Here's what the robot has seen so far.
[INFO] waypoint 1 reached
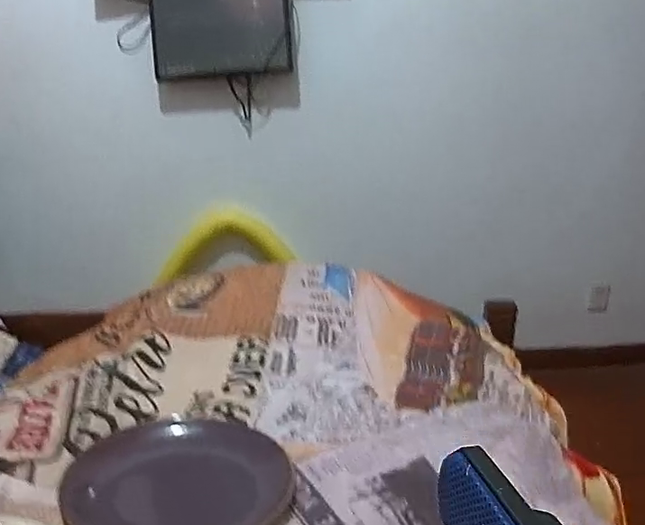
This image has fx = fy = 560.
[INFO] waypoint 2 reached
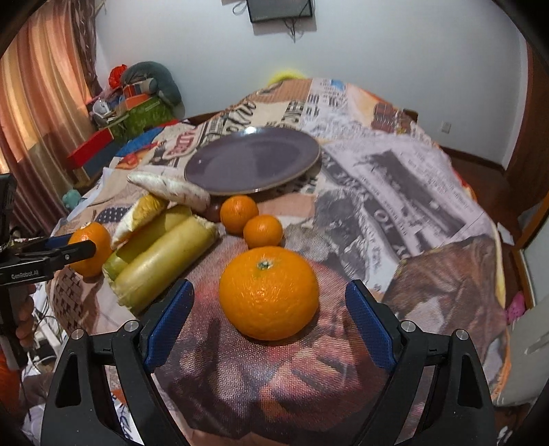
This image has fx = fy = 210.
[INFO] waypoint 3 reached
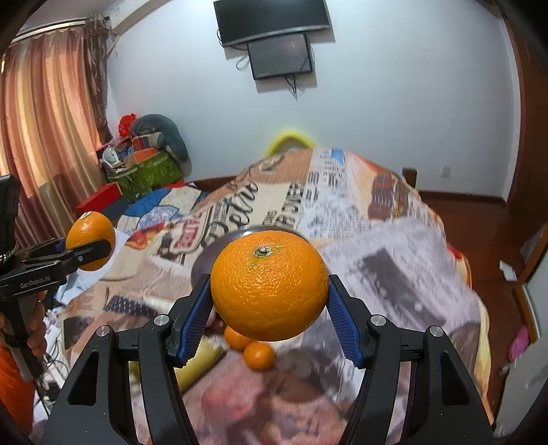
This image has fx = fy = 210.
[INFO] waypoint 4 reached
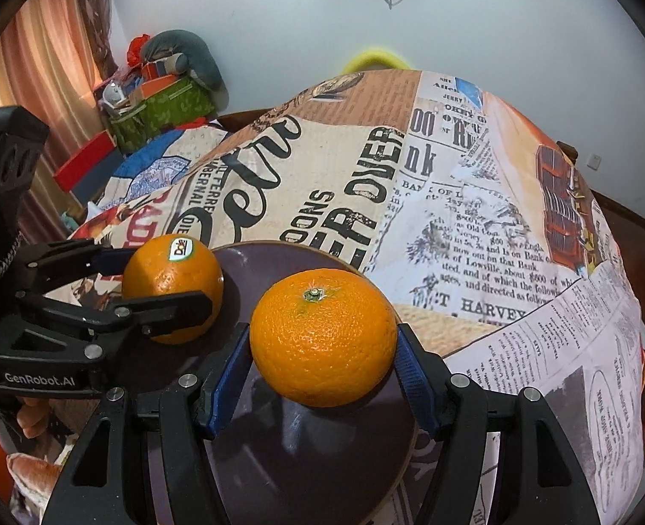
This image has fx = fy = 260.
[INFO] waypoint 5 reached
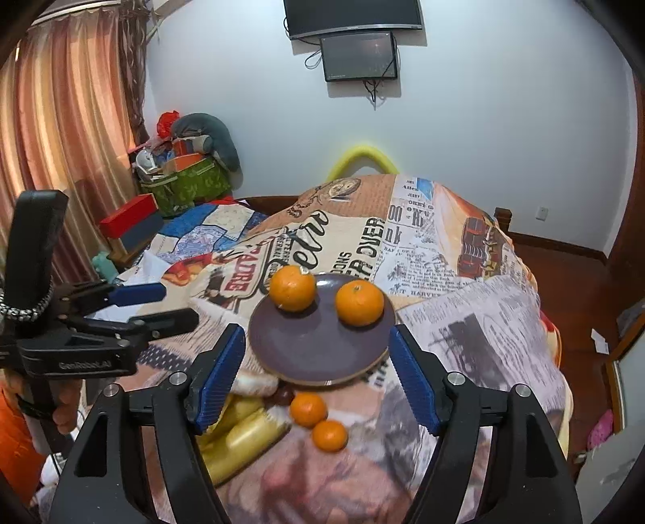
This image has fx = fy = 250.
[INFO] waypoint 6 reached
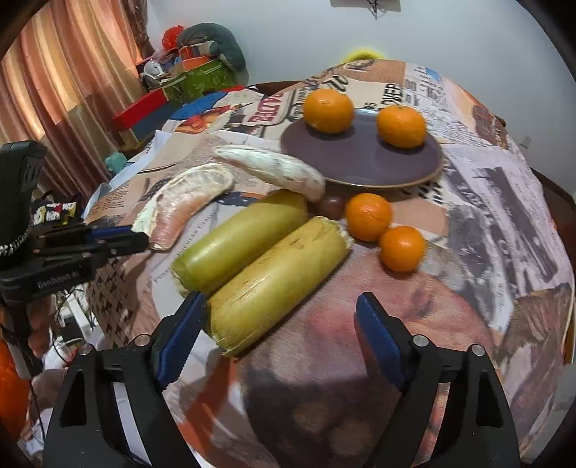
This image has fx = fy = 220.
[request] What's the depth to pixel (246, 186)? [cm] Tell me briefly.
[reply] Somewhere near 22 centimeters.
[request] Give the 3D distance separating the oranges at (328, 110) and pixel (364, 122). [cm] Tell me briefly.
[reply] Somewhere around 7 centimeters.
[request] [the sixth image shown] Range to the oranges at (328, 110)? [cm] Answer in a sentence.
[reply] It's 23 centimeters away.
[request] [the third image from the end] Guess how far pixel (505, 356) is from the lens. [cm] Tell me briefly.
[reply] 12 centimeters, roughly.
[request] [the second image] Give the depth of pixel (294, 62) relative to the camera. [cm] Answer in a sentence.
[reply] The depth is 110 centimeters.
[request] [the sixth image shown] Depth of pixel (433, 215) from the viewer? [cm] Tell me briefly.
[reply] Roughly 16 centimeters.
